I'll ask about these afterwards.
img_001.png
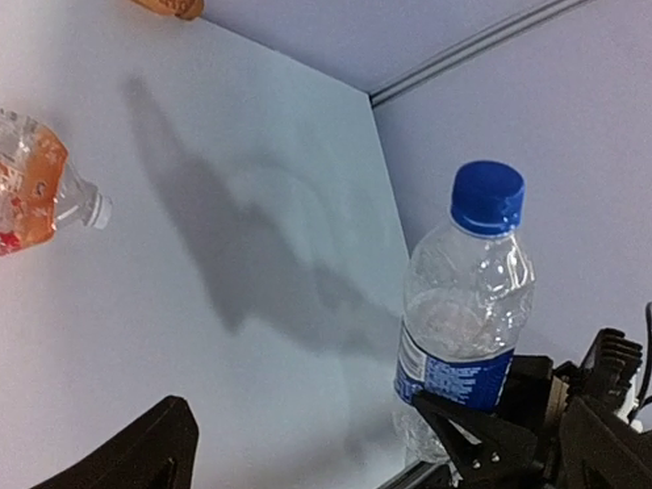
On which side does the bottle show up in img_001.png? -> right
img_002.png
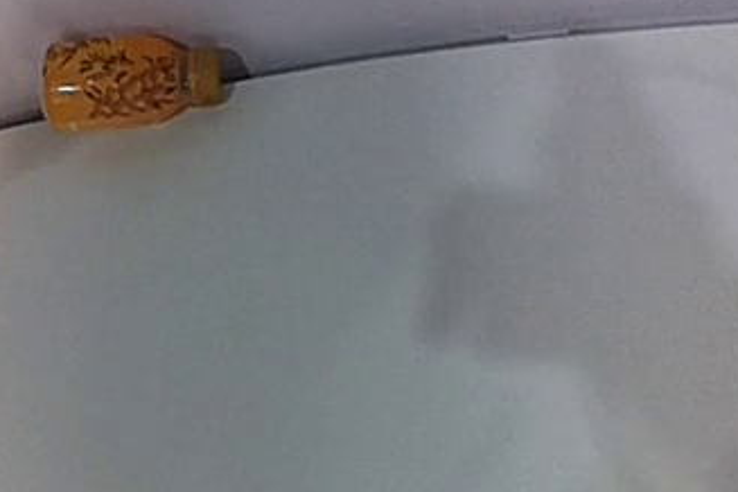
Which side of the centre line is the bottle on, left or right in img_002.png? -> left
